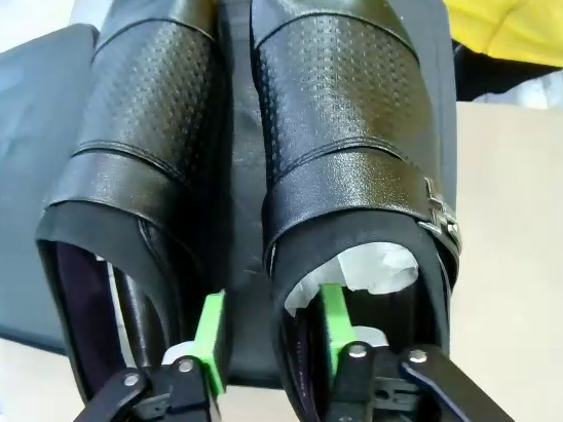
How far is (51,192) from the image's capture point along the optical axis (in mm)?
139

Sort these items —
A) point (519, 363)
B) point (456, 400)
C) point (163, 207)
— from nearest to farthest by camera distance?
point (456, 400) → point (163, 207) → point (519, 363)

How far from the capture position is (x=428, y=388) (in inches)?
3.27

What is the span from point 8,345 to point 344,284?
41.9cm

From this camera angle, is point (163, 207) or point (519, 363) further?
point (519, 363)

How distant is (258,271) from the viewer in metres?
0.22

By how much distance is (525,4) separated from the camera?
0.876ft

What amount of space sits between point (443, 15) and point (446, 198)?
10.6cm

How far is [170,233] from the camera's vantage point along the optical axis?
5.72 inches

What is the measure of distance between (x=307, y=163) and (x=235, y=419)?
0.26 metres

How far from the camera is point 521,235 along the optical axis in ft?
0.89

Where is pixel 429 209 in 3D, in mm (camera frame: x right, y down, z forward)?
(49, 0, 116)

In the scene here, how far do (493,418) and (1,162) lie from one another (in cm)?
33.5

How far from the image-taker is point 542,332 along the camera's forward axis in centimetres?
25.9

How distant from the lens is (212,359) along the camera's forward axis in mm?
102

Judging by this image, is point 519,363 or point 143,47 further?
point 519,363

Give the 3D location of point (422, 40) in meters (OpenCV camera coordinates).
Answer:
(0.080, -0.095, 0.185)
